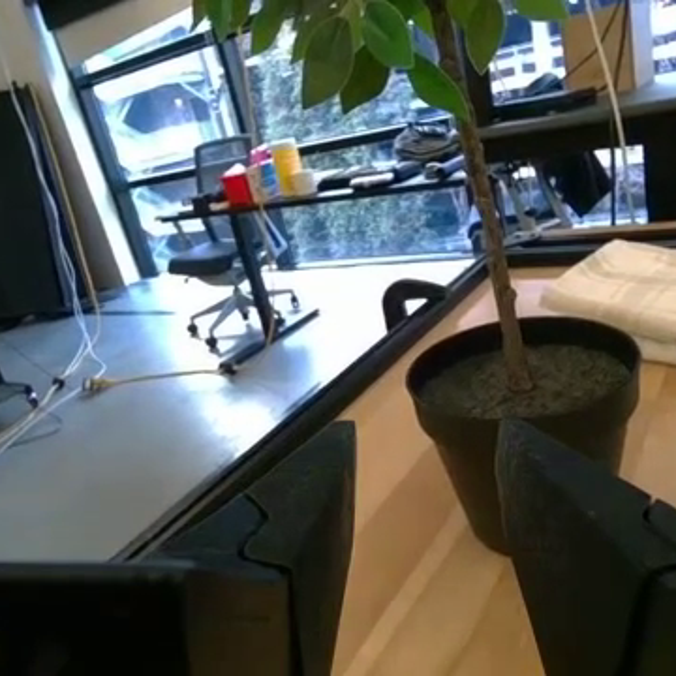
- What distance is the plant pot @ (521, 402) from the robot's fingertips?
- 214 mm
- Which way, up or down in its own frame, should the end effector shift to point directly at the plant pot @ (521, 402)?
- down
